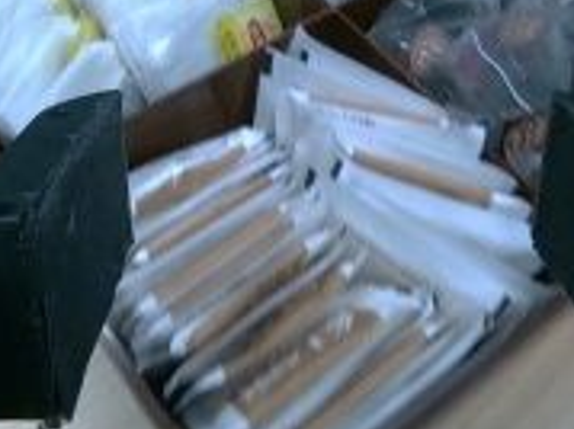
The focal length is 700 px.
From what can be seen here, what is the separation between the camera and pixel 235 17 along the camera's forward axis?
26.7 cm

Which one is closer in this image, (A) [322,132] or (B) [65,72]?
(A) [322,132]

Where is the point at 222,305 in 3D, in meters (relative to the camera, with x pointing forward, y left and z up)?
(0.188, 0.017, -0.024)

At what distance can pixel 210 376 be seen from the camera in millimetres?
179

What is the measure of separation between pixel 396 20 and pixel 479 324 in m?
0.123

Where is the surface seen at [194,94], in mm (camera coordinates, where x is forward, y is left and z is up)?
(231, 31, 41)

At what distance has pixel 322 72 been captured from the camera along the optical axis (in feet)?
0.752

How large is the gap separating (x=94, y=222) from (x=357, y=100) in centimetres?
14.9

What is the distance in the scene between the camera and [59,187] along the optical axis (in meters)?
0.081

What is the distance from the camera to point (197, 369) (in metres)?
0.180

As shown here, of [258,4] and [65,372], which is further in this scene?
[258,4]

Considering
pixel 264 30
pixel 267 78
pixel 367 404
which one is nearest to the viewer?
pixel 367 404

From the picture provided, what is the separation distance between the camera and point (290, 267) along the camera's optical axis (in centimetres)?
19.5

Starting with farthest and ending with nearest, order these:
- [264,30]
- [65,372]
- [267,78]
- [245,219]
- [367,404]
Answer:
[264,30] > [267,78] > [245,219] > [367,404] > [65,372]

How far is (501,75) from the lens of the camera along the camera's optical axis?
21.5 centimetres

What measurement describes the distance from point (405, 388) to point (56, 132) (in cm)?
11.7

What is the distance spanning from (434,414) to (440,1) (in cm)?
14.9

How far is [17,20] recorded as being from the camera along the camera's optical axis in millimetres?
255

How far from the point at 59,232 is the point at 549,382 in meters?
0.198

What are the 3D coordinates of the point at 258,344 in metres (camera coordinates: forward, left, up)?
(0.185, 0.008, -0.034)

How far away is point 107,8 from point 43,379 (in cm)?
21.2

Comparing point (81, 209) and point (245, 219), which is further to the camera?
point (245, 219)

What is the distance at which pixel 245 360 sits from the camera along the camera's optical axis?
7.17 inches
